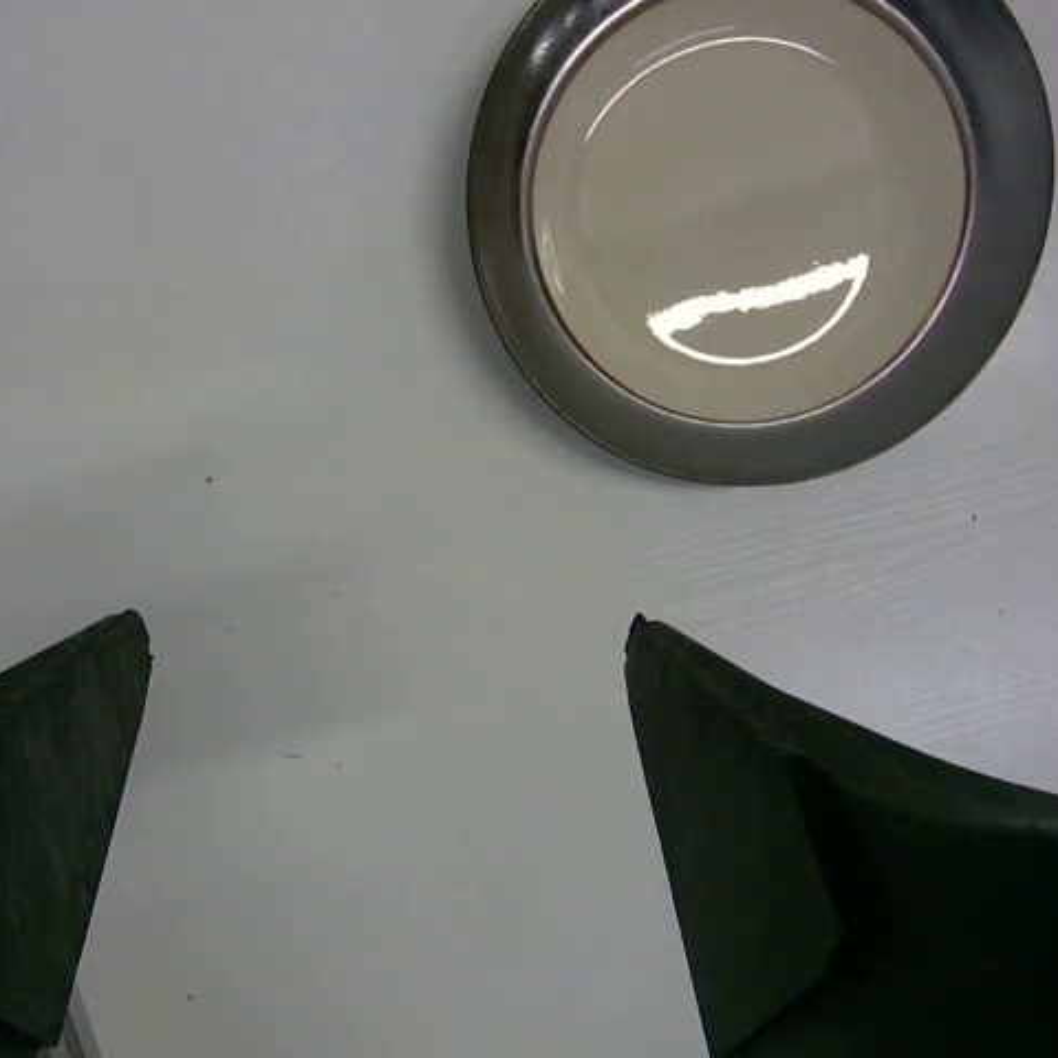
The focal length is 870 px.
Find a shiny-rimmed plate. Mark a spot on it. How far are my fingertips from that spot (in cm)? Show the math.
Where the fingertips would meet: pixel (385, 637), depth ≈ 14.9 cm
Shiny-rimmed plate: pixel (761, 219), depth ≈ 35.9 cm
Forward = object depth − fingertip depth = 35.9 − 14.9 = 21.0 cm
Right of the fingertips ≈ 14.8 cm
Down from the fingertips ≈ -14.9 cm
Straight-line distance = √(forward² + right² + down²) = √(21.0² + 14.8² + (-14.9)²) = 29.7 cm
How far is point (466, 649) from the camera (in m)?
0.39
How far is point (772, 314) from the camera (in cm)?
36.4
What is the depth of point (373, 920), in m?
0.41
